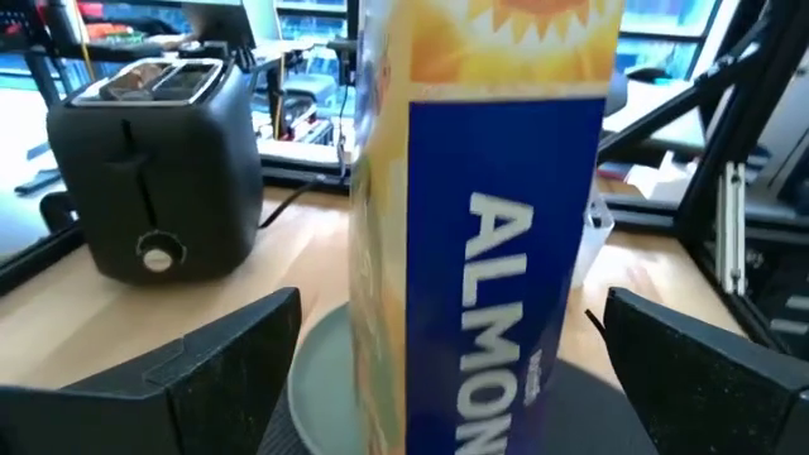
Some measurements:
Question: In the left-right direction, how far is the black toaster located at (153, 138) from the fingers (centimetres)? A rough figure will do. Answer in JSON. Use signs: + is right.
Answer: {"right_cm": -22}

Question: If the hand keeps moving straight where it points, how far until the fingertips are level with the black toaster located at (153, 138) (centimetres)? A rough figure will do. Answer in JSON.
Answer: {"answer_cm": 24}

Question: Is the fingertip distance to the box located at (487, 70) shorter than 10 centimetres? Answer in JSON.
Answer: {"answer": true}

